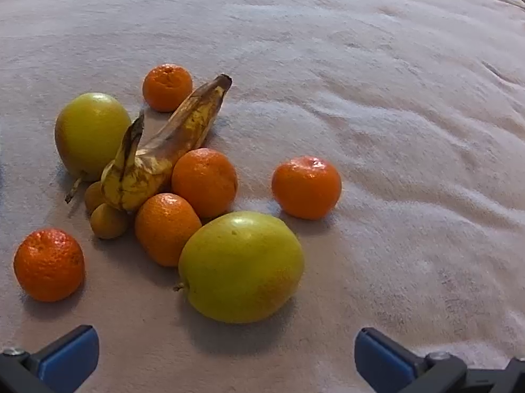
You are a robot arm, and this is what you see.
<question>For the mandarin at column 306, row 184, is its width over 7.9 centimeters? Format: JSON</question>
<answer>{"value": false}</answer>
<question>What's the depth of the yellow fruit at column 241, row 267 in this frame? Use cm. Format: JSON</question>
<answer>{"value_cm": 20.6}</answer>
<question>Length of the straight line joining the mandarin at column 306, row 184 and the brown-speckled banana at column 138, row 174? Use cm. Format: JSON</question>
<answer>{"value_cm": 11.0}</answer>
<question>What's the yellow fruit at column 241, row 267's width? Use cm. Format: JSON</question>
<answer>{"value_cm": 6.9}</answer>
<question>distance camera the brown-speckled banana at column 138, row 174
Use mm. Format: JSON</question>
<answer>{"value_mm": 235}</answer>
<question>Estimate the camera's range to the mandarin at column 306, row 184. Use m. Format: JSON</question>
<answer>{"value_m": 0.263}</answer>
